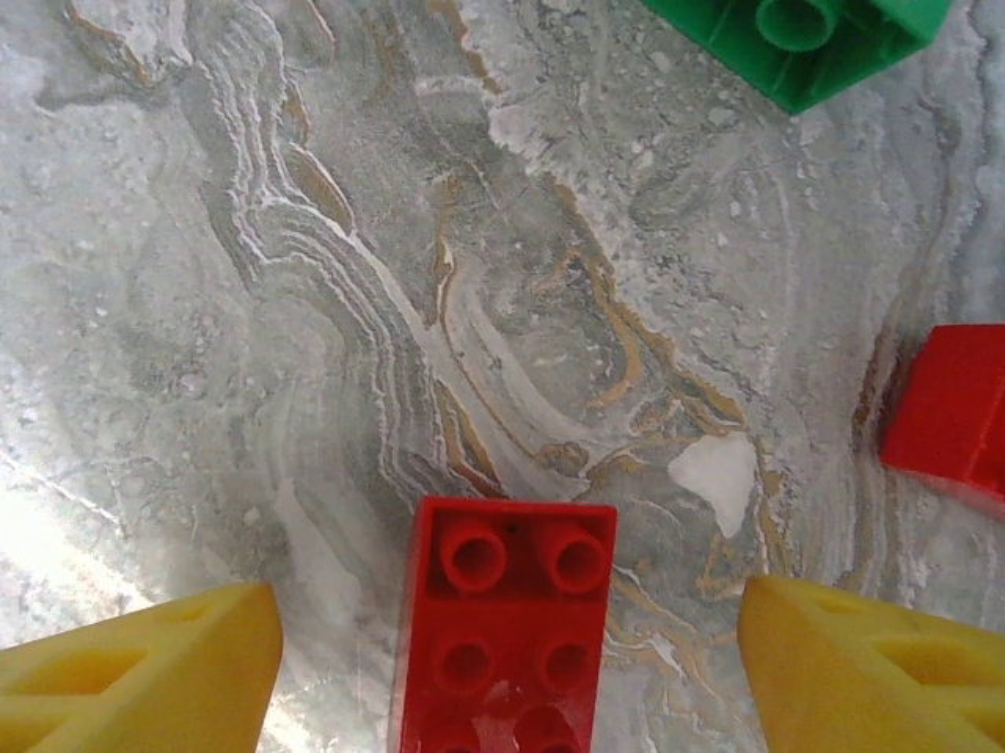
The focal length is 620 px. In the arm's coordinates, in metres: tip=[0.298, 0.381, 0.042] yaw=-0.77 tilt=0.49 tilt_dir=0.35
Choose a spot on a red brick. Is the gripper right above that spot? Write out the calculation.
Red brick: at (503, 628)
Going straight down, the gripper lands at: (507, 602)
Error right in the image ≈ 0.000 m
Error up in the image ≈ -0.004 m
Image right, in the arm's axes = (cos(yaw), sin(yaw)) = (cos(-0.77), sin(-0.77)) = (0.718, -0.696)
Image up, in the arm's axes = (-sin(yaw), cos(yaw)) = (0.696, 0.718)
Move = error right × image right + error up × image up = 0.000 × (0.718, -0.696) + (-0.004) × (0.696, 0.718) = (-0.003, -0.003) m
New position = tip + move = (0.298, 0.381) + (-0.003, -0.003) = (0.295, 0.378) m
Distance to move = √((-0.003)² + (-0.003)²) = 0.004 m
Lined up (within 0.02 m)? 0.004 < 0.02, so yes
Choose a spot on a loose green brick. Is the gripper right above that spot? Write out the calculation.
Loose green brick: at (801, 40)
Going straight down, the gripper lands at: (507, 602)
Error right in the image ≈ 0.054 m
Error up in the image ≈ 0.093 m
Image right, in the arm's axes = (cos(yaw), sin(yaw)) = (cos(-0.77), sin(-0.77)) = (0.718, -0.696)
Image up, in the arm's axes = (-sin(yaw), cos(yaw)) = (0.696, 0.718)
Move = error right × image right + error up × image up = 0.054 × (0.718, -0.696) + 0.093 × (0.696, 0.718) = (0.103, 0.029) m
New position = tip + move = (0.298, 0.381) + (0.103, 0.029) = (0.401, 0.410) m
Distance to move = √(0.103² + 0.029²) = 0.107 m
Lined up (within 0.02 m)? 0.107 ≥ 0.02, so no
